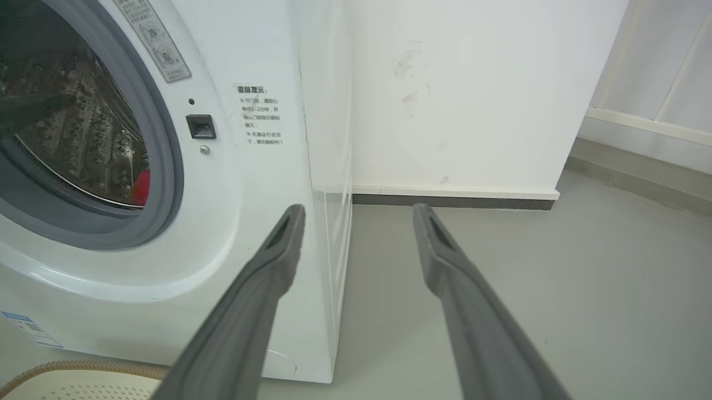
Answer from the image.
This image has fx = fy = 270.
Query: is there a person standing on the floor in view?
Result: No, there's nobody in view.
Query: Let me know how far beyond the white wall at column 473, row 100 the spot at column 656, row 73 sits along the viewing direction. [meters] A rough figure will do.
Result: 0.24 m.
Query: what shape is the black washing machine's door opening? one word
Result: Round, but the machine is white.
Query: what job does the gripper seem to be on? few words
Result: Probably loading or unloading laundry.
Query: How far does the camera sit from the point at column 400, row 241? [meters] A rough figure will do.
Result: 0.83 m.
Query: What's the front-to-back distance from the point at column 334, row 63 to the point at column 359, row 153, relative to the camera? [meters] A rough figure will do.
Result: 0.51 m.
